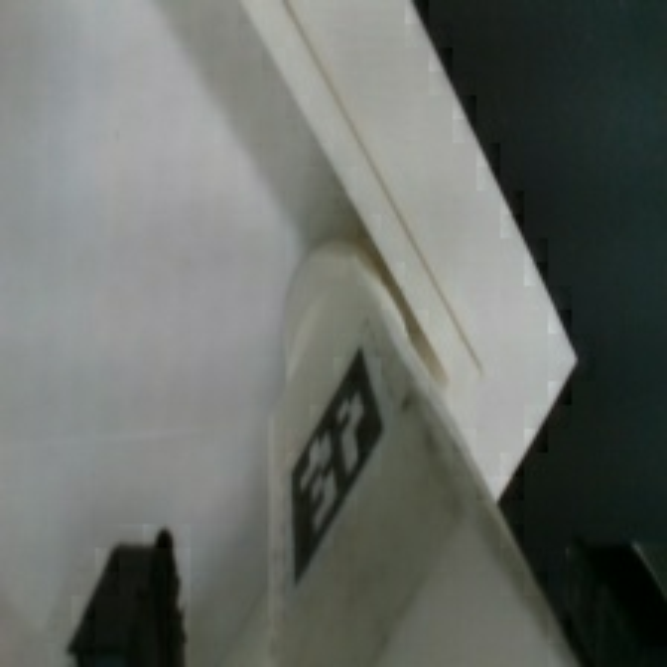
Could you estimate how far pixel column 629, row 409 is from the camera in m? 0.173 metres
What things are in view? A pale part with a patterned tag, a flat pale surface with a raised edge, and dark gripper tips at the bottom.
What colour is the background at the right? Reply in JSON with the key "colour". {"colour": "dark teal"}
Along the viewing direction, how far away is pixel column 200, row 296 in m? 0.140 metres
Who's farther from the camera here, the point located at column 358, row 448 or pixel column 84, row 498? Pixel column 84, row 498
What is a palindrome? A palindrome is a word or phrase that reads the same forwards and backwards.
Measured from the camera, is pixel column 629, row 400 farther than pixel column 69, row 34? (Y/N) Y
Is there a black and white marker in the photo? Yes, there is.
